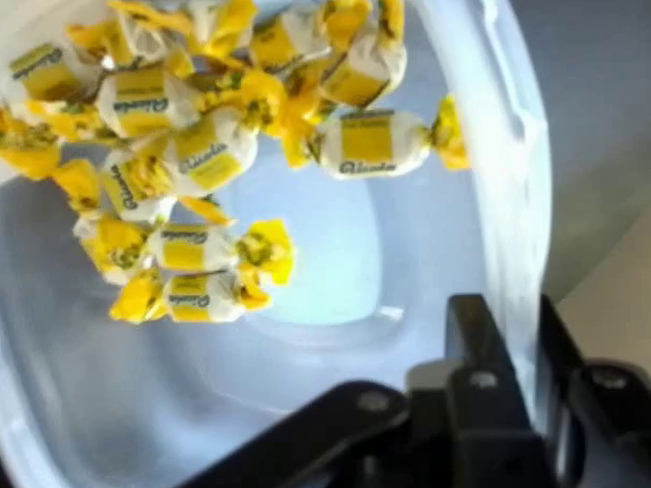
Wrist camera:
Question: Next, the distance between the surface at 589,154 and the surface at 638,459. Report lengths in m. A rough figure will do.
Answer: 0.42 m

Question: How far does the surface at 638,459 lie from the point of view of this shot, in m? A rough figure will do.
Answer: 0.10 m

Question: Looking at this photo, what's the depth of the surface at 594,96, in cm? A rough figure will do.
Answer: 45 cm

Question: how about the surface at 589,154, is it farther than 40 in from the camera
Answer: no

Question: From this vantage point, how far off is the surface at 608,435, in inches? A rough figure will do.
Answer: 4 in

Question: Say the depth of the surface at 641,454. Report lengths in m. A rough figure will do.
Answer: 0.10 m

